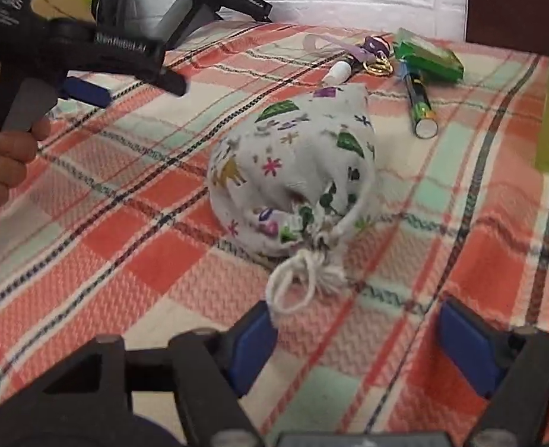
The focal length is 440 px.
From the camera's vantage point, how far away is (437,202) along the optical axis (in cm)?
21.4

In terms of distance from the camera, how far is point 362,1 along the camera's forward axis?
0.555m

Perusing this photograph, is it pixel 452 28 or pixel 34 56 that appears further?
pixel 452 28

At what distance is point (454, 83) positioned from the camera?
1.136 ft

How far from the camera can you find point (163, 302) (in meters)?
0.193

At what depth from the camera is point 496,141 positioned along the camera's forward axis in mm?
255

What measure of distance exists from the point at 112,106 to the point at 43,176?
118 mm

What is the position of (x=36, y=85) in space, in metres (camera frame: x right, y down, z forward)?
(-0.158, -0.084, 0.246)

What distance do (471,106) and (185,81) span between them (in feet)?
0.716

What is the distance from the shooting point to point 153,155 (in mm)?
311

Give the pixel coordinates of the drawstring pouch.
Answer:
[292, 172]

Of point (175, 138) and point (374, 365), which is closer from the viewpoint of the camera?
point (374, 365)

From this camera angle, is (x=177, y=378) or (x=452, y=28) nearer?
(x=177, y=378)

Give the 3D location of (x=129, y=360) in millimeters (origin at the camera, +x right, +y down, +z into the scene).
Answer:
(-33, 29, 90)

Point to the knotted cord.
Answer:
(302, 276)

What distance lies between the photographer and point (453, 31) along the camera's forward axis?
0.501m

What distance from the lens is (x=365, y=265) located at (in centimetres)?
18.7

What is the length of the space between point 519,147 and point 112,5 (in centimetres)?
79.8

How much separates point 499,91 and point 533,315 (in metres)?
0.244
